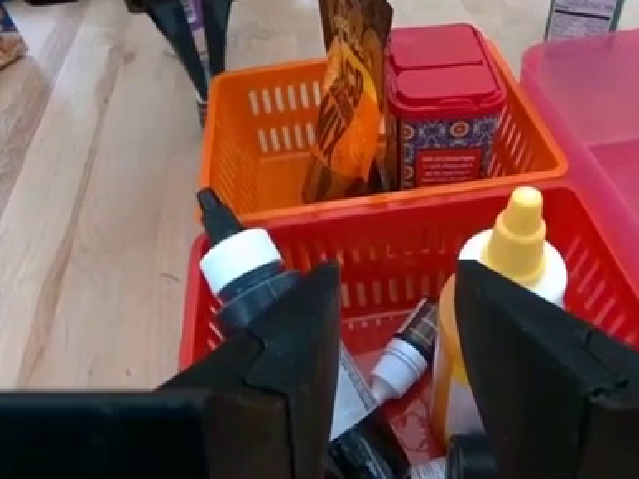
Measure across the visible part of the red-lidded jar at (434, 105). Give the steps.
True size ≈ 4.6 cm
Edge pixels: (389, 109), (505, 100)
Apparent size = √((505 - 389)² + (109 - 100)²) = 116 px
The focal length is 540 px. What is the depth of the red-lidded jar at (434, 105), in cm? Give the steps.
Distance from the camera = focal length · true size / apparent size = 540 · 4.6 / 116 = 21.4 cm
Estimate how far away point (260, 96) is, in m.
0.288
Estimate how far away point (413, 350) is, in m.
0.204
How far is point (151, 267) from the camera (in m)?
0.270
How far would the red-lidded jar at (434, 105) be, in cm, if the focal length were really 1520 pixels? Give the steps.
Distance from the camera = focal length · true size / apparent size = 1520 · 4.6 / 116 = 60.3 cm
